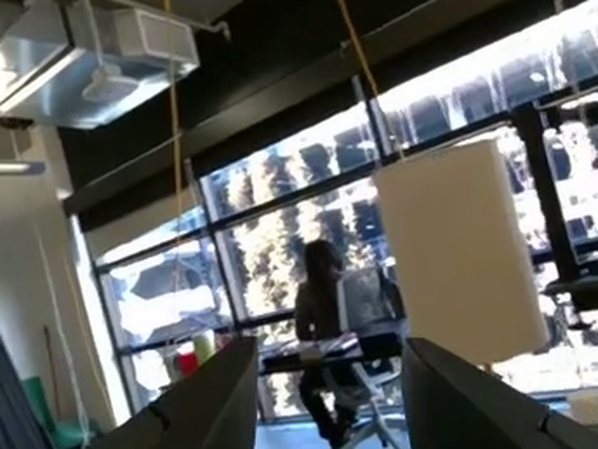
> Report the depth value at the spot at pixel (25, 371). Give it in m. Leave out the unit.
4.62
> For this image, is the spot at pixel (91, 84) less than 2.5 meters away from the camera?
No
> Could you estimate how far the spot at pixel (280, 366) is from the camera in m? Leave out the unit.
2.46
> From this vantage point, how far off is the spot at pixel (63, 98) in m? Leave out the unit.
3.92
> hey which is further back, the spot at pixel (305, 84) or the spot at pixel (508, 321)
spot at pixel (305, 84)
> Compute the depth of the spot at pixel (529, 84) in camera coordinates. Give it in m. Leave out the unit.
3.26
> How far does the spot at pixel (63, 98) sit from the spot at pixel (529, 84) in m? Leave out the unit.
3.01
